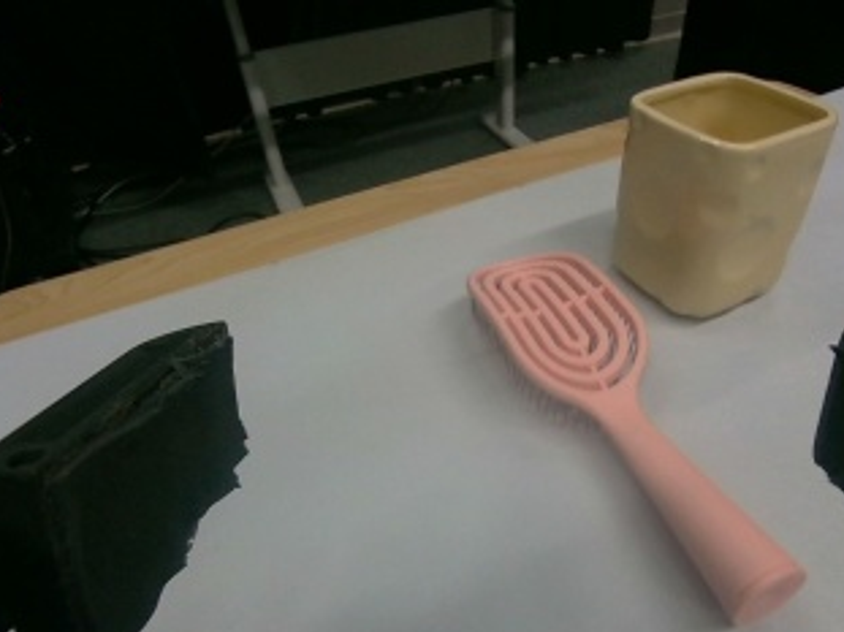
Which side of the cup would I tap, right or left as seen in the image, to move it closer to the pink vented hairbrush?
a: left
b: right
Answer:
b: right
Which of the image's two halves, left or right, should you print if you want the pink vented hairbrush in the print?
a: left
b: right
Answer:
b: right
In a y-up frame laid over the photo, is the y component of the offset vector from the cup toward the pink vented hairbrush positive or negative?
a: positive
b: negative
Answer:
b: negative
